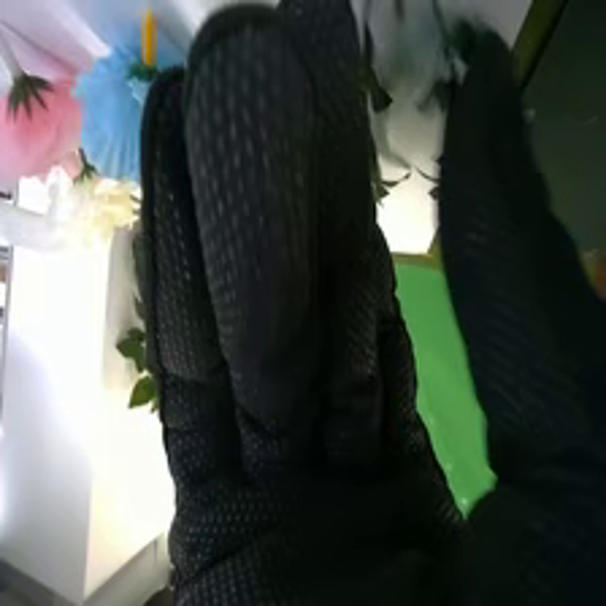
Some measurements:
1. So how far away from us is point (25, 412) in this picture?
Roughly 2.71m.
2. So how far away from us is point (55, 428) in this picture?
Roughly 2.66m.
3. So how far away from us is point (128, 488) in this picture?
Roughly 2.97m.
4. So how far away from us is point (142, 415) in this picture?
Roughly 3.06m.
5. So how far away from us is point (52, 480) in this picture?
Roughly 2.65m.
